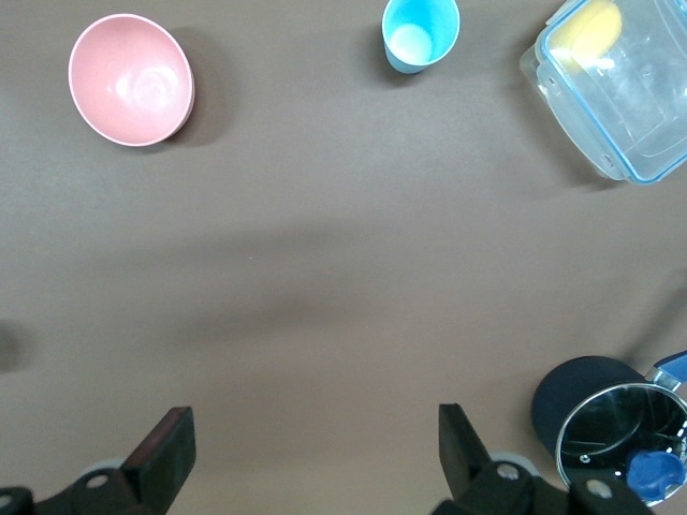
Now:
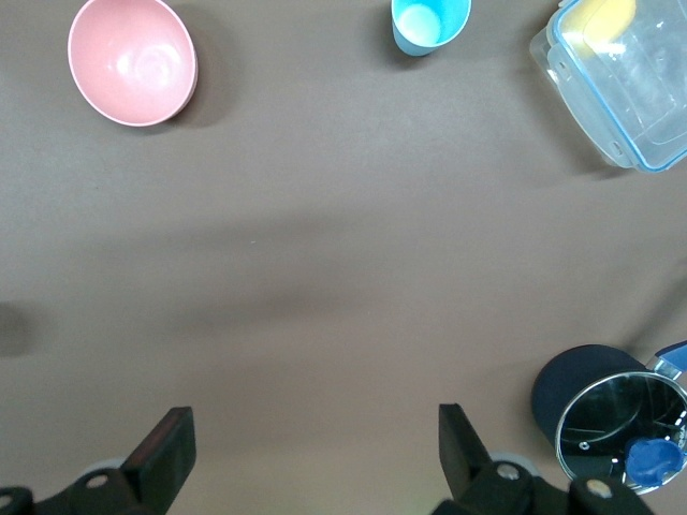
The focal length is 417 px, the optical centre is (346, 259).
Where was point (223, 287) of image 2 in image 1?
[222, 302]
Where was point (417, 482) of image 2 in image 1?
[418, 497]
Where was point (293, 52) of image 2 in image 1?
[288, 71]
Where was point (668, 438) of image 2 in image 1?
[669, 450]
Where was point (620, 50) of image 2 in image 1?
[608, 66]
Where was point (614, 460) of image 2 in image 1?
[616, 473]
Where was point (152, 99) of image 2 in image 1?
[151, 119]
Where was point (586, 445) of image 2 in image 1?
[587, 458]
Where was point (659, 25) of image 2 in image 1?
[645, 41]
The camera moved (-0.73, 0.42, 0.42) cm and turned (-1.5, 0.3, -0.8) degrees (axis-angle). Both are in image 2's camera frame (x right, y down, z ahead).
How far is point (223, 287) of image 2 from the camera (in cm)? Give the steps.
Match in image 1: (222, 302)
Lens distortion: small
Corrected for the turn = (222, 302) rotated by (1.5, -0.3, 0.8) degrees = (219, 289)
Disparity in x = 219 - 223 = -4 px, too small to triangulate
Depth ≈ 55.5 cm
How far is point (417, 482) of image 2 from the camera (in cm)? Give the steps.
Match in image 1: (418, 497)
Lens distortion: small
Corrected for the turn = (418, 497) rotated by (1.5, -0.3, 0.8) degrees = (412, 483)
Disparity in x = 412 - 417 = -5 px, too small to triangulate
Depth ≈ 61.9 cm
